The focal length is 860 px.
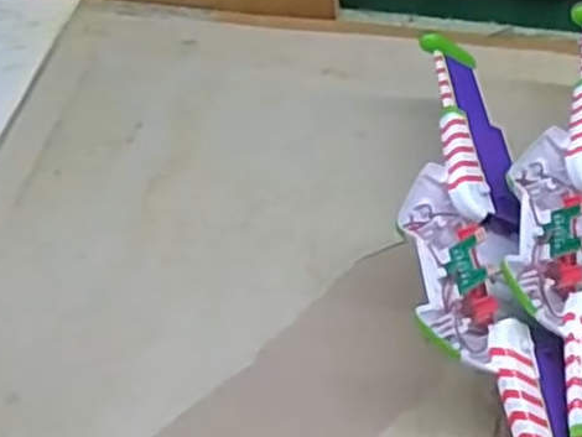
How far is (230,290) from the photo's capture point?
0.466 meters

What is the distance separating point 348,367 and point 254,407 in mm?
49

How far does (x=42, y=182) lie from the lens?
528mm

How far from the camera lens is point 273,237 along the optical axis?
1.580ft

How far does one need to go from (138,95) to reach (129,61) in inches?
1.28

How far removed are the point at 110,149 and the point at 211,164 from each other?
62 millimetres

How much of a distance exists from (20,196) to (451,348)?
0.280 meters

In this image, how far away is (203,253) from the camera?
48.1 centimetres

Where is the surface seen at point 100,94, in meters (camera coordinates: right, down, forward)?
(-0.115, -0.078, 0.557)

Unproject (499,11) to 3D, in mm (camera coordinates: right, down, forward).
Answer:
(153, -153, 612)

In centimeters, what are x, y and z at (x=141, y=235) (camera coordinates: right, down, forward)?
(-7.8, 0.8, 49.3)

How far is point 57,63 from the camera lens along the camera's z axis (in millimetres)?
582

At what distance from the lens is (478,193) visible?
0.411m

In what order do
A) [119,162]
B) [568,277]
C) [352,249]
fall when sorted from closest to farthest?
[568,277]
[352,249]
[119,162]

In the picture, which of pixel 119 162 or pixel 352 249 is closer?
pixel 352 249

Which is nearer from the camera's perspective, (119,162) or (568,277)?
(568,277)

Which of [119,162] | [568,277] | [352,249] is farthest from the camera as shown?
[119,162]

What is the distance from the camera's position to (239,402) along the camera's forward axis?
434 millimetres

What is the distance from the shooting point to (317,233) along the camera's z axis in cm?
48.0

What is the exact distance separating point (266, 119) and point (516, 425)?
256 millimetres

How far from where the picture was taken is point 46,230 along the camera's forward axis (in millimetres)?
506

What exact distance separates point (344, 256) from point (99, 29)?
0.248m
